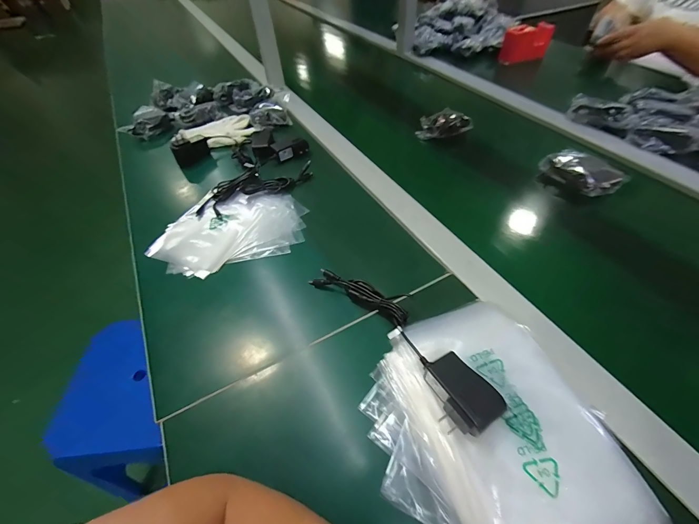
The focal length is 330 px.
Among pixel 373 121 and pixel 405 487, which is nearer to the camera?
pixel 405 487

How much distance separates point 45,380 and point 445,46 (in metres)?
1.903

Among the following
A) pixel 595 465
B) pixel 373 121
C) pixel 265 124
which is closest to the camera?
pixel 595 465

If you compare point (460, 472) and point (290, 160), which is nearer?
point (460, 472)

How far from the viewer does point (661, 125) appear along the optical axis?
63.2 centimetres

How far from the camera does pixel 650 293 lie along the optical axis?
1.542 feet

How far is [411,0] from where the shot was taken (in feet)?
3.142

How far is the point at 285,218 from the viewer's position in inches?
21.97

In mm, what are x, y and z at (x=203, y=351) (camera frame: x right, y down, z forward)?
(-259, 160, 583)

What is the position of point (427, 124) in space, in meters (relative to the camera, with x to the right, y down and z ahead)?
(0.168, -0.297, 0.706)

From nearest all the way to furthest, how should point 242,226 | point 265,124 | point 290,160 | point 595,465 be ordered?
point 595,465, point 242,226, point 290,160, point 265,124

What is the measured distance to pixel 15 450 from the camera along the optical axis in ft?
4.200

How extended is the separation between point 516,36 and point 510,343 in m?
0.930

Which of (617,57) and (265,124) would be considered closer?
(265,124)

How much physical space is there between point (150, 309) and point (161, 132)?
1.672 feet

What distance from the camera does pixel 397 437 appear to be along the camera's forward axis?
332mm

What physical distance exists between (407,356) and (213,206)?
0.428m

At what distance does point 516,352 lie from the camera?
1.177ft

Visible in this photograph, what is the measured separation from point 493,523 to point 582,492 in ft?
0.272

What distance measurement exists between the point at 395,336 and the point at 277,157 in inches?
18.07

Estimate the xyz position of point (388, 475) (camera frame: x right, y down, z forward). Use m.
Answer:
(0.037, 0.205, 0.315)

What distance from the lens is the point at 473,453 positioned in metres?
0.300

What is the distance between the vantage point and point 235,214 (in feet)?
1.892
